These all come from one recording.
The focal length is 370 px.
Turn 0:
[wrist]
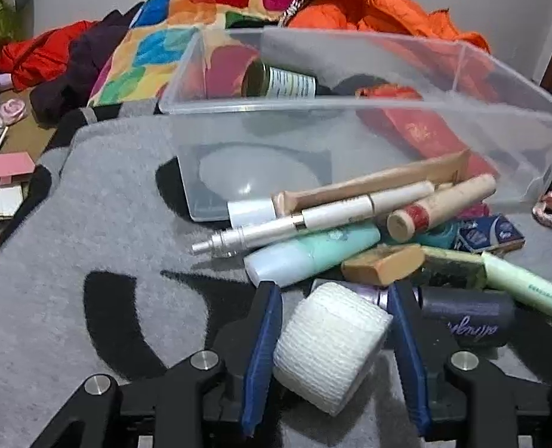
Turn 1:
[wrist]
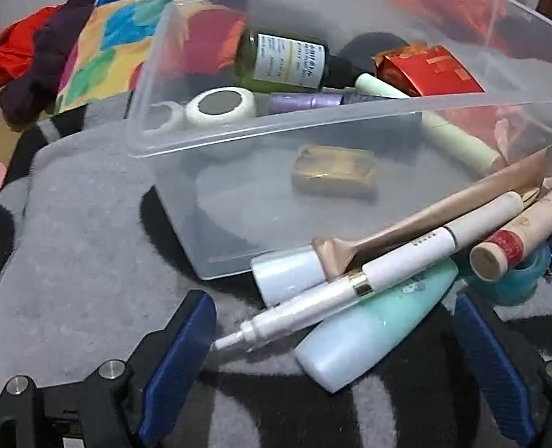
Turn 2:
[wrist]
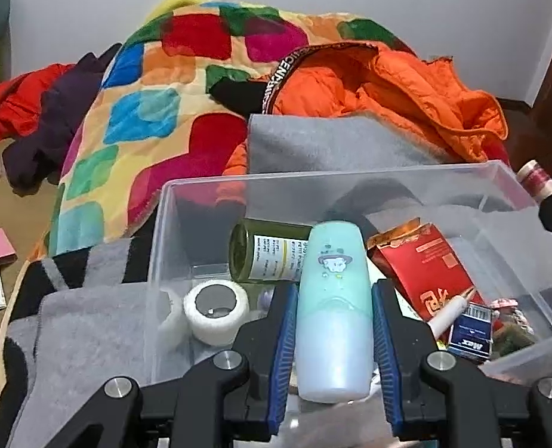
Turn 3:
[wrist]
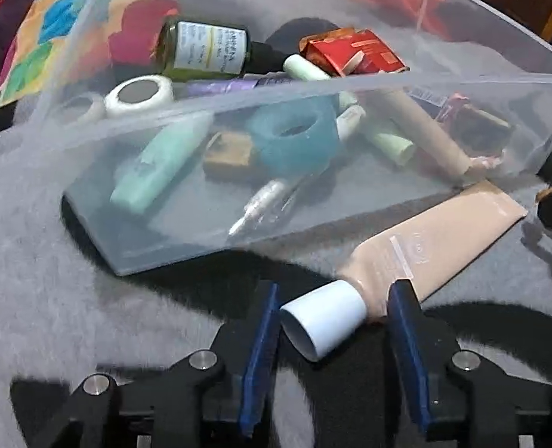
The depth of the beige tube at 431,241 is 0.14 m.
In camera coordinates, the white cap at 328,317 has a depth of 0.11 m.
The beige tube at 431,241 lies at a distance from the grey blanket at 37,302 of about 0.17 m.
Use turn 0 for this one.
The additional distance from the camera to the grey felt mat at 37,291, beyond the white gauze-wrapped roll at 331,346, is 0.06 m.
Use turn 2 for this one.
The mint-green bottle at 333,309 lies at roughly 0.11 m from the camera.
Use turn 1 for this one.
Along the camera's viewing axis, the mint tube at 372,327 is 0.12 m out.
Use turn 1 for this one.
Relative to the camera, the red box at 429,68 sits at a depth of 0.21 m.
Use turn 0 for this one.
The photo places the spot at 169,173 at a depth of 0.24 m.
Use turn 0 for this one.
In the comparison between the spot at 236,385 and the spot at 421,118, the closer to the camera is the spot at 236,385.
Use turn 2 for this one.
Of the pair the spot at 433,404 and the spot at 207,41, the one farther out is the spot at 207,41.
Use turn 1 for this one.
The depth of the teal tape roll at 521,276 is 0.12 m.
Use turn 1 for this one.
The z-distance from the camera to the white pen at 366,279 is 0.12 m.
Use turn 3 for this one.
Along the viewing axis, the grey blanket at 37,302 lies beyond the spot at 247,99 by 0.03 m.
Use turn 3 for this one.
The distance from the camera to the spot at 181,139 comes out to 0.10 m.
